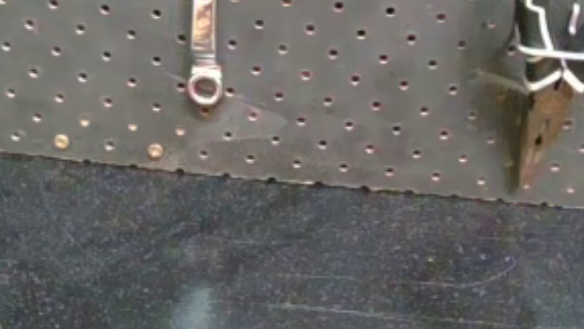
> Camera distance of the spot at x=66, y=133? (in cm)
37.3 centimetres.
> Check whether the distance from the camera to the spot at x=554, y=170 exceeds 20 centimetres.
Yes.
> From the camera's point of view, is the spot at x=299, y=236 more than 20 centimetres away?
Yes.
> How much is the distance from the spot at x=66, y=133 to the spot at x=554, y=170? (in cm)
27.4 centimetres.
